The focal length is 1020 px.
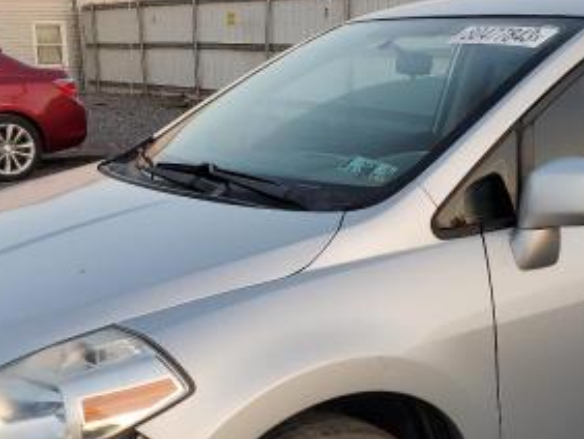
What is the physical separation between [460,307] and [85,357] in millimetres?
917

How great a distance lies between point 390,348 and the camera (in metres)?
2.44

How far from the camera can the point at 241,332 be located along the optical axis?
90.9 inches

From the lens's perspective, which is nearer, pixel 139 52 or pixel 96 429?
pixel 96 429

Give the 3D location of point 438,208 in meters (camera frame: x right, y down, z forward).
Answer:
(0.37, -0.03, 2.62)

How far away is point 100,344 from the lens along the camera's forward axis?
2.27m

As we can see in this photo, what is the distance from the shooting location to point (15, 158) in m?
12.1

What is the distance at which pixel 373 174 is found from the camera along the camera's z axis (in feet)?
9.24

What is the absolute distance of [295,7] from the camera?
1874 cm

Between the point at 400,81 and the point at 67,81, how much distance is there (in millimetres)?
9780

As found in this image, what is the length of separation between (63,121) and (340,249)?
34.0ft

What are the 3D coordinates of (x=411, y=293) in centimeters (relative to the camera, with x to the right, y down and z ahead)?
(29, 18, 250)

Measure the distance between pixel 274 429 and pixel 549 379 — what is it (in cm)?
83

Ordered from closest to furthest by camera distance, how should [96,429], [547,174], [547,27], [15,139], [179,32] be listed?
1. [96,429]
2. [547,174]
3. [547,27]
4. [15,139]
5. [179,32]

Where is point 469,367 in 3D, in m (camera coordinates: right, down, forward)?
(0.45, 0.38, 2.56)

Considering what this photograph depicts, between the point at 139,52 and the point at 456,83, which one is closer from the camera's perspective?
the point at 456,83

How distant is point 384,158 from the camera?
2.88 m

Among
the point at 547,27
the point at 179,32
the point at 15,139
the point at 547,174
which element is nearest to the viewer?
the point at 547,174

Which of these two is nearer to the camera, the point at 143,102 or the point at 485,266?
the point at 485,266

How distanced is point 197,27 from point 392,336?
2026 cm

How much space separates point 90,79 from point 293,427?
87.0ft

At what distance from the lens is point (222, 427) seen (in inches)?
87.5

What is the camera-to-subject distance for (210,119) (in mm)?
3763
